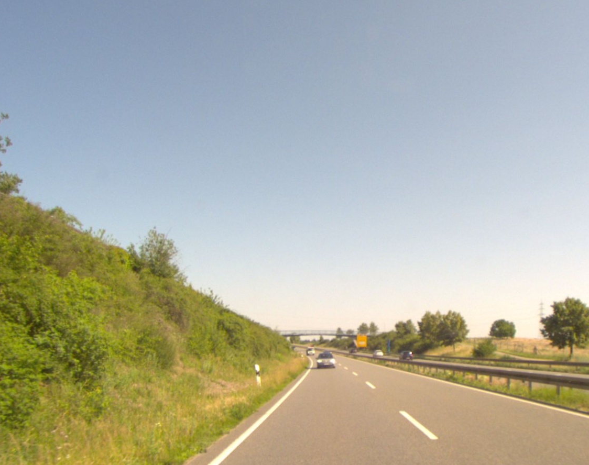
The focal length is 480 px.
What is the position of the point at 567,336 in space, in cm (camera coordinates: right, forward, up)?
(3208, 5242, -1185)

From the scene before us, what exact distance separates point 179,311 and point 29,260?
16.3 m

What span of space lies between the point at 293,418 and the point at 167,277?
924 inches

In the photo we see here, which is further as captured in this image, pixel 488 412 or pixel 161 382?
pixel 161 382

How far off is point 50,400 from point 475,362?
51.0m

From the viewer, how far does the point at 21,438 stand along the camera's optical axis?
7.72 meters

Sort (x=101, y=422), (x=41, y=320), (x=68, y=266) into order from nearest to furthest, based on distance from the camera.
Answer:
(x=101, y=422), (x=41, y=320), (x=68, y=266)

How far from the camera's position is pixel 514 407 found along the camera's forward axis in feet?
40.3

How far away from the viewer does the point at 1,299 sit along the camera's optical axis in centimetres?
1008

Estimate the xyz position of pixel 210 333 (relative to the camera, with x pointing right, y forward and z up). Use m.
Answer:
(-4.53, 26.12, -5.56)

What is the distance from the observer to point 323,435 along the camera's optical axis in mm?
8888

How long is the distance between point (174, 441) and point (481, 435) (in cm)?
570

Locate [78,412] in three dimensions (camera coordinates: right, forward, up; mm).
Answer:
(-4264, 9204, -3553)

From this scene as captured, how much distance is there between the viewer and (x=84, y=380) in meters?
11.2

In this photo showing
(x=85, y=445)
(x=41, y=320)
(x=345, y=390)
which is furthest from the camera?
(x=345, y=390)

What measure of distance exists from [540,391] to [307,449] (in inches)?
413

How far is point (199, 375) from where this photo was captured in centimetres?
2107

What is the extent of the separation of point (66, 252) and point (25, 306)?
403 cm

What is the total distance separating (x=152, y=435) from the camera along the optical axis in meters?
7.88

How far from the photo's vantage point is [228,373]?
25569 millimetres

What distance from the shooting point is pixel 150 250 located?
110ft

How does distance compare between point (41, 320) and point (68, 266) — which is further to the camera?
point (68, 266)

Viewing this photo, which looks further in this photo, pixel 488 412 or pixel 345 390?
pixel 345 390
